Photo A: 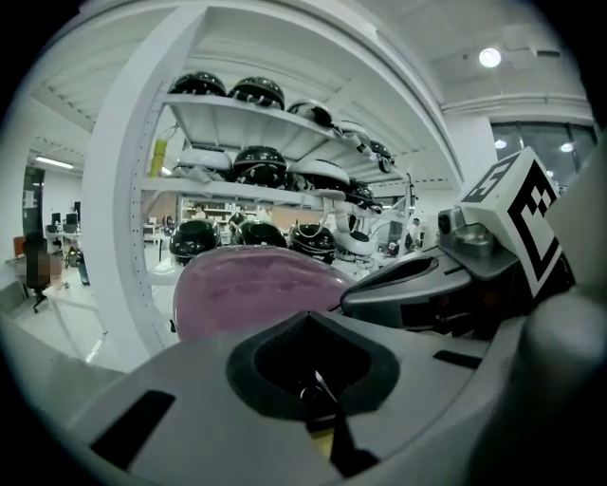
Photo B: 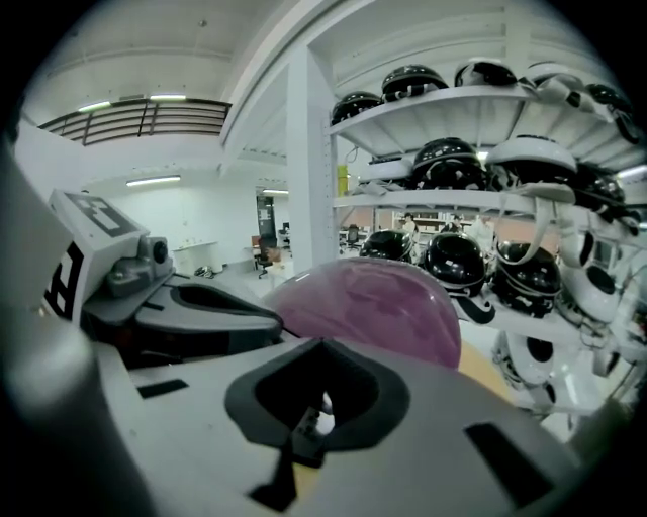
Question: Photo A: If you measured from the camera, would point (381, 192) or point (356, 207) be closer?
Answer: point (356, 207)

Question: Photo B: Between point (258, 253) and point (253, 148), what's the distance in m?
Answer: 2.524

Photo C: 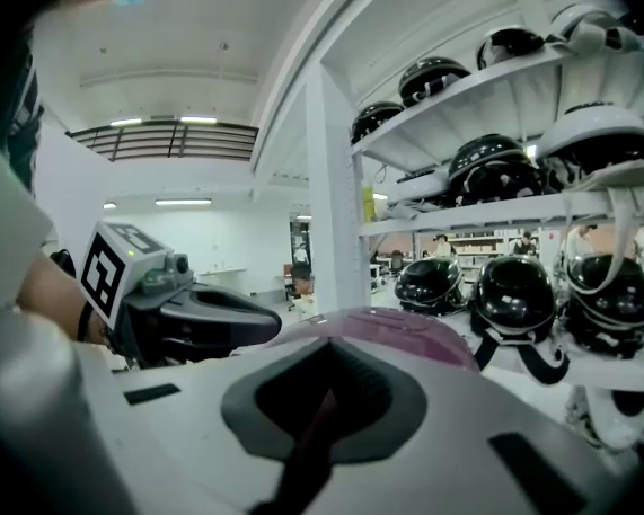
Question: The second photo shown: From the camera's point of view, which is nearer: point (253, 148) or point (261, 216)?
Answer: point (253, 148)

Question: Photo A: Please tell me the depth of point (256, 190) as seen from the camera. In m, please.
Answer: 0.613

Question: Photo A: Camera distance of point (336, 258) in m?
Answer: 1.105

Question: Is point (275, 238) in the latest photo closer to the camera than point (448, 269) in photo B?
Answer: no

